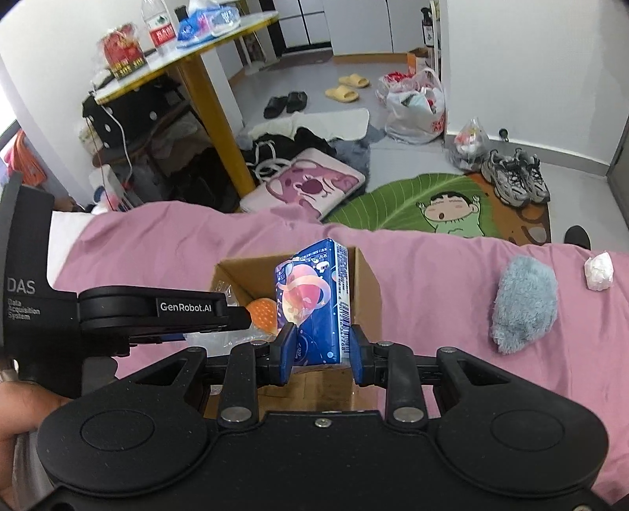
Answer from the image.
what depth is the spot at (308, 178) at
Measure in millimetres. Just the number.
1039

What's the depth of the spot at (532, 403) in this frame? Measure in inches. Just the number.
2.0

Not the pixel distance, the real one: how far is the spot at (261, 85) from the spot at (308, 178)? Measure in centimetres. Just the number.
156.9

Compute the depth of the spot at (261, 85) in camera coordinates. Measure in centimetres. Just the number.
204.4

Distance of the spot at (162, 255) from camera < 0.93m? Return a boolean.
True

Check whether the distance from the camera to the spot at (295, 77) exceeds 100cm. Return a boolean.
True

